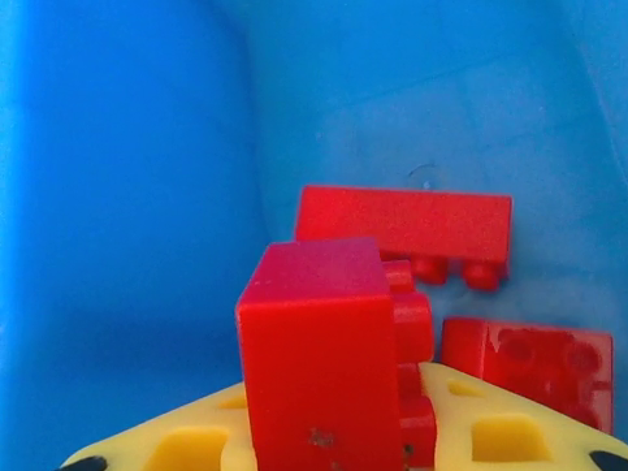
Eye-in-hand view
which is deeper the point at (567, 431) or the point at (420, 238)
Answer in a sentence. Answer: Measured from the camera, the farther of the point at (567, 431) and the point at (420, 238) is the point at (420, 238).
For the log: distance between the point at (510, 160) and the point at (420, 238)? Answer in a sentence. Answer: Between the point at (510, 160) and the point at (420, 238), the distance is 54 mm.
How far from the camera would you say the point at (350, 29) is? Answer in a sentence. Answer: Measured from the camera, the point at (350, 29) is 206 mm away.
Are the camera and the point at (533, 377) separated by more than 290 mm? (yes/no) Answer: no
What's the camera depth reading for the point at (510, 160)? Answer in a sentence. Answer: The point at (510, 160) lies at roughly 169 mm from the camera.
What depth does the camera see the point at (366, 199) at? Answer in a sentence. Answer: The point at (366, 199) has a depth from the camera of 150 mm.
